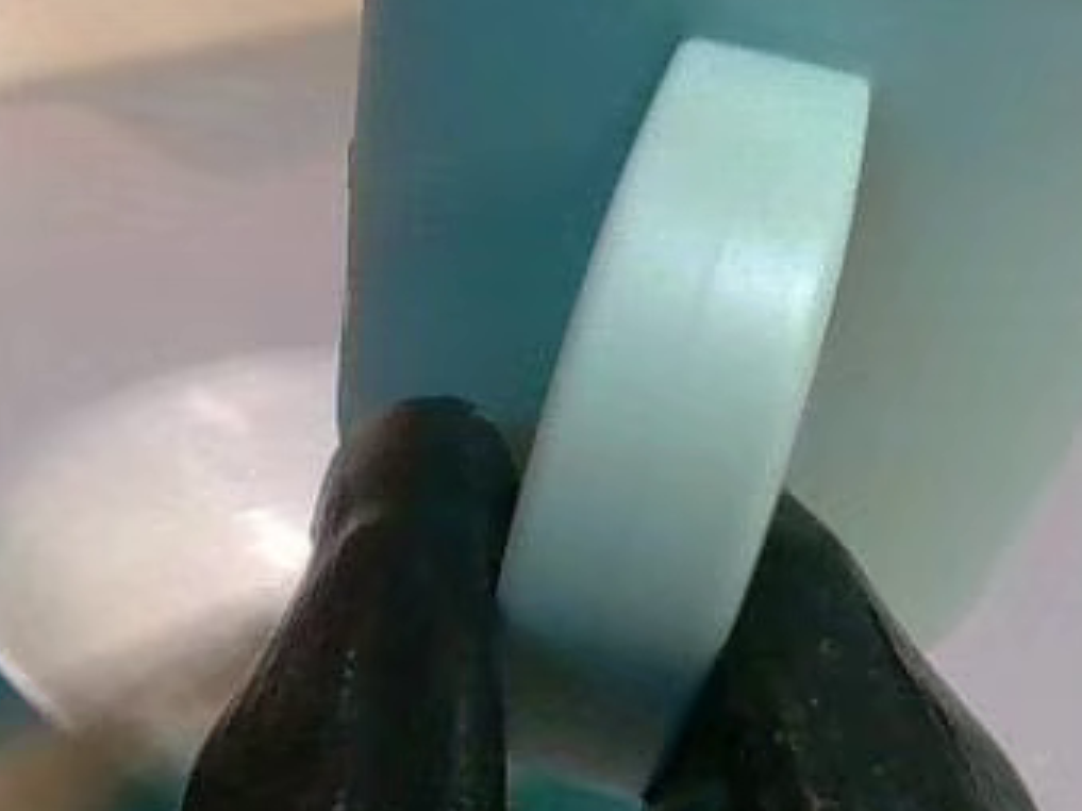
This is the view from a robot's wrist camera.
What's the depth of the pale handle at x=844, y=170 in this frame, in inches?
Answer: It's roughly 2.9 in from the lens.
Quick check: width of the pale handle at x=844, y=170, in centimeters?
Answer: It measures about 1.3 cm.
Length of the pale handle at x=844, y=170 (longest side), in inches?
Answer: It's about 1.7 in long.
